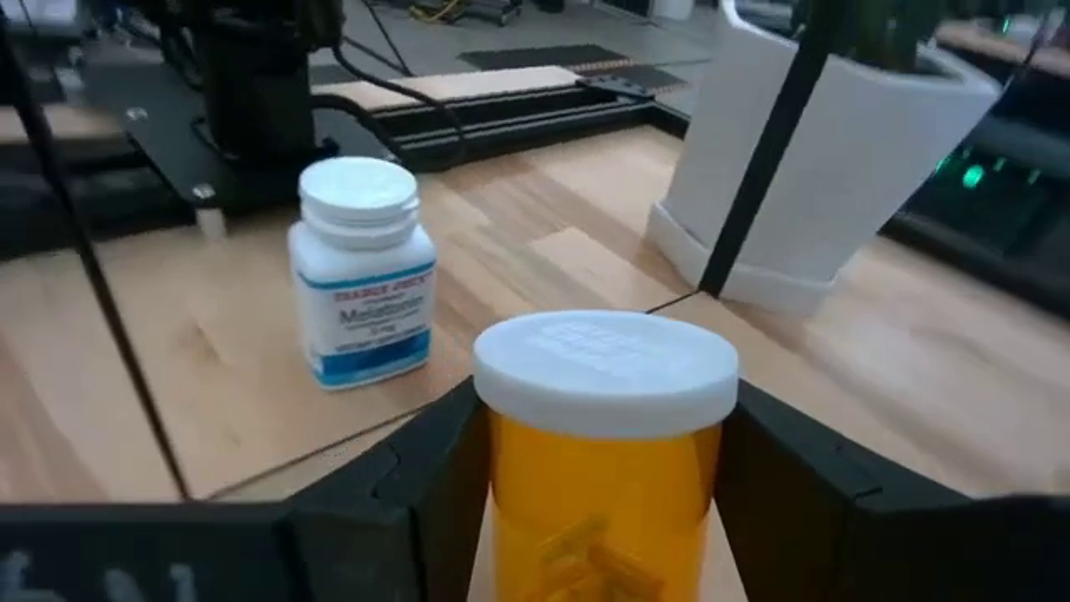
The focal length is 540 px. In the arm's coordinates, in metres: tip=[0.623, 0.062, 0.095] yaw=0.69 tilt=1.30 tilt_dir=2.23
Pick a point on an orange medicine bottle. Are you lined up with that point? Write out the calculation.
Orange medicine bottle: pixel (601, 460)
Where the gripper would land if lowered straight down: (593, 396)
Offset right in the image ≈ -0.003 m
Offset up in the image ≈ -0.027 m
Image right, in the arm's axes = (cos(yaw), sin(yaw)) = (cos(0.69), sin(0.69)) = (0.771, 0.637)
Image up, in the arm's axes = (-sin(yaw), cos(yaw)) = (-0.637, 0.771)
Move = offset right × image right + offset up × image up = -0.003 × (0.771, 0.637) + (-0.027) × (-0.637, 0.771) = (0.015, -0.023) m
Target = tip + move = (0.623, 0.062) + (0.015, -0.023) = (0.638, 0.039) m
Length of the move = √(0.015² + (-0.023)²) = 0.027 m
Lined up (within 0.02 m)? 0.027 ≥ 0.02, so no
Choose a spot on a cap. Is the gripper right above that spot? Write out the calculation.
Cap: pixel (606, 377)
Where the gripper would land if lowered straight down: (593, 396)
Offset right in the image ≈ -0.003 m
Offset up in the image ≈ -0.017 m (measured parallel to the ground, though from here the point appears above the landing spot)
Image right, in the arm's axes = (cos(yaw), sin(yaw)) = (cos(0.69), sin(0.69)) = (0.771, 0.637)
Image up, in the arm's axes = (-sin(yaw), cos(yaw)) = (-0.637, 0.771)
Move = offset right × image right + offset up × image up = -0.003 × (0.771, 0.637) + (-0.017) × (-0.637, 0.771) = (0.009, -0.015) m
Target = tip + move = (0.623, 0.062) + (0.009, -0.015) = (0.632, 0.047) m
Length of the move = √(0.009² + (-0.015)²) = 0.017 m
Lined up (within 0.02 m)? 0.017 < 0.02, so yes
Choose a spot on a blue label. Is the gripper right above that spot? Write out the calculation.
Blue label: pixel (373, 360)
Where the gripper would land if lowered straight down: (593, 396)
Offset right in the image ≈ -0.070 m
Offset up in the image ≈ 0.084 m
Image right, in the arm's axes = (cos(yaw), sin(yaw)) = (cos(0.69), sin(0.69)) = (0.771, 0.637)
Image up, in the arm's axes = (-sin(yaw), cos(yaw)) = (-0.637, 0.771)
Move = offset right × image right + offset up × image up = -0.070 × (0.771, 0.637) + 0.084 × (-0.637, 0.771) = (-0.107, 0.020) m
Target = tip + move = (0.623, 0.062) + (-0.107, 0.020) = (0.516, 0.082) m
Length of the move = √((-0.107)² + 0.020²) = 0.109 m
Lined up (within 0.02 m)? 0.109 ≥ 0.02, so no
